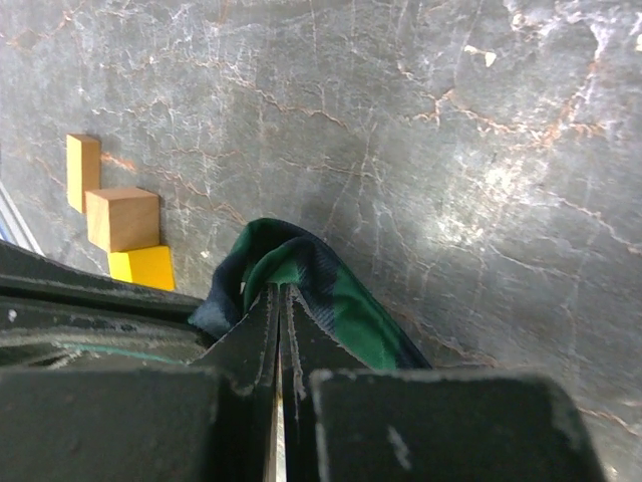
Query: What depth does the camera see pixel (408, 323) at? Measure in centimeters. Digits only.
Result: 14.5
Query: What depth does the camera see pixel (324, 28) at? Measure in centimeters. Digits only.
Result: 14.8
Query: What depth does the camera see pixel (34, 152) at? Measure in centimeters. Digits only.
Result: 36.7
Query: What depth does the camera see pixel (615, 167) at? Measure in centimeters. Digits only.
Result: 10.3
Query: What depth does the camera see pixel (372, 123) at? Measure in centimeters. Digits only.
Result: 14.2
Query: What depth does the camera see pixel (283, 47) at? Measure in centimeters. Digits only.
Result: 16.1
Query: Pixel (64, 324) — depth? Measure in centimeters. Digits only.
Result: 10.6
